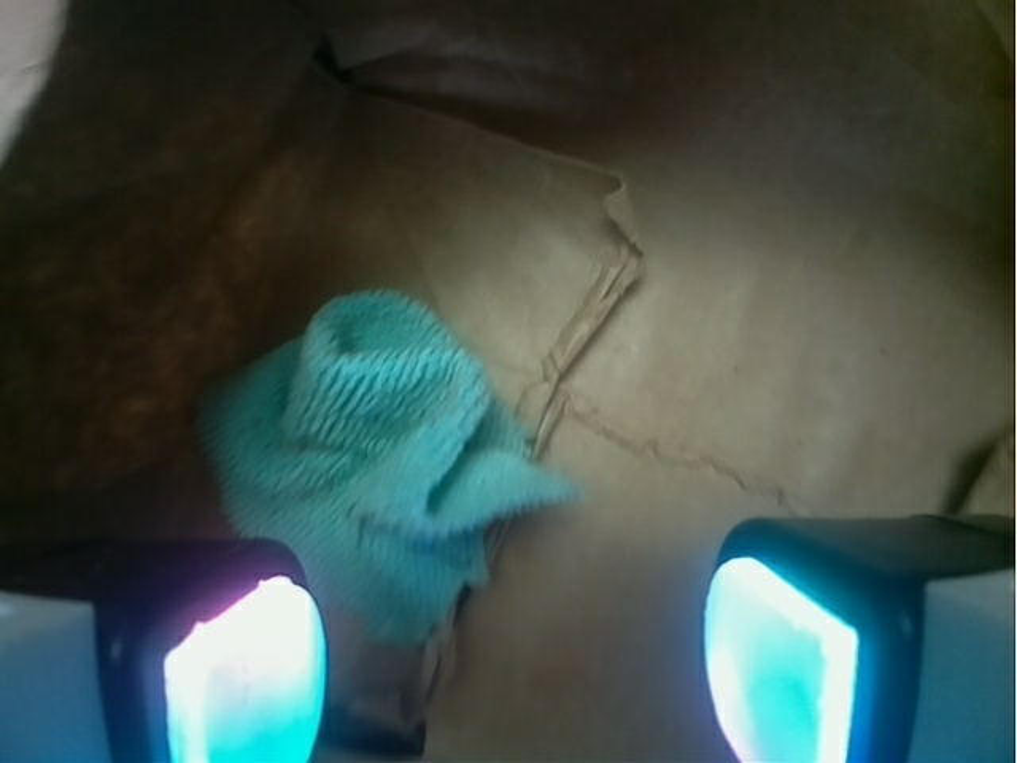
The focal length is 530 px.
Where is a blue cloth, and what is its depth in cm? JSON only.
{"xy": [374, 461], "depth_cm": 11.6}
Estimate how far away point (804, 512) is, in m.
0.128
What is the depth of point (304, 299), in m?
0.147
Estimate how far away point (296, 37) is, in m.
0.114
